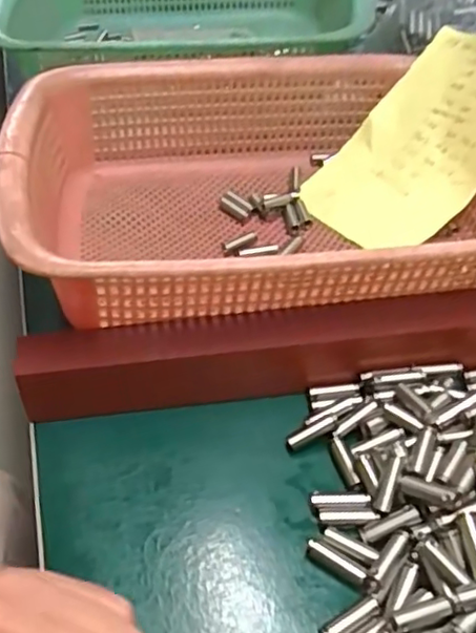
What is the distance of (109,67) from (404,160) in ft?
0.69

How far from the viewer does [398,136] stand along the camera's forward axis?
0.44 m

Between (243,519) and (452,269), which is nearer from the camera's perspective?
(243,519)

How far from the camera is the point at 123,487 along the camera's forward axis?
288mm

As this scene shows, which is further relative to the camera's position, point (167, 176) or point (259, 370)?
point (167, 176)

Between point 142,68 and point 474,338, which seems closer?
point 474,338

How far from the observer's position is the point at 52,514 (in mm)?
277

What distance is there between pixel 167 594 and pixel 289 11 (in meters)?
0.57

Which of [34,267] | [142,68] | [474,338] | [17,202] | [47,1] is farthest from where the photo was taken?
[47,1]

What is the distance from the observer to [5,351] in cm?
168.4

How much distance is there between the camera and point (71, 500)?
283 mm

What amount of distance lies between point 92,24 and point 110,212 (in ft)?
1.06

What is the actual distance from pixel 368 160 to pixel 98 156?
191 mm

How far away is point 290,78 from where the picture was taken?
448 mm

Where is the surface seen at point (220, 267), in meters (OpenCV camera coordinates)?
(-0.008, -0.022, 0.278)

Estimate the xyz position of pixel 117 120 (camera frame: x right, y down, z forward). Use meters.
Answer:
(-0.085, -0.138, 0.435)

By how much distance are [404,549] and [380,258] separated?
4.86 inches

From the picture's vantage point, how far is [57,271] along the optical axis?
26.7 cm

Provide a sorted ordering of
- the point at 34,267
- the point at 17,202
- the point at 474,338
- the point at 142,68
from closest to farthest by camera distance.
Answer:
the point at 34,267
the point at 17,202
the point at 474,338
the point at 142,68

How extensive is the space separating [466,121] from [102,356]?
10.98 inches

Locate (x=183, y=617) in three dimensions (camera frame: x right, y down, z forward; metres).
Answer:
(-0.022, 0.119, 0.250)

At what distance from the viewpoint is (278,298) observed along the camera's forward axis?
0.32 m

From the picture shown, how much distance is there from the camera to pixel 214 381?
1.038 feet
